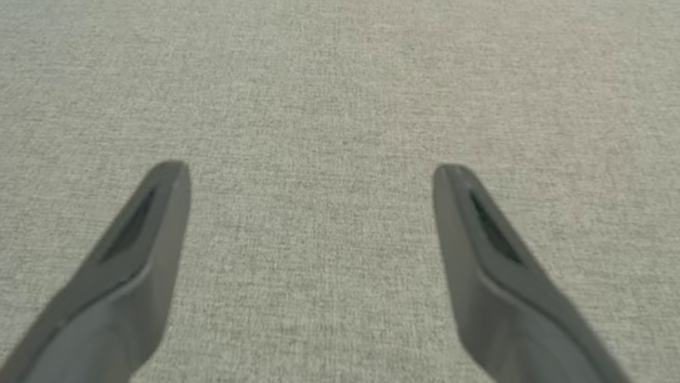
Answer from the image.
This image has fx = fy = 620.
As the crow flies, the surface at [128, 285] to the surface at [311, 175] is 6.0 inches.
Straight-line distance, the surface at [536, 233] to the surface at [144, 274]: 6.5 inches.
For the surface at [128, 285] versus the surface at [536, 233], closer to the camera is the surface at [128, 285].
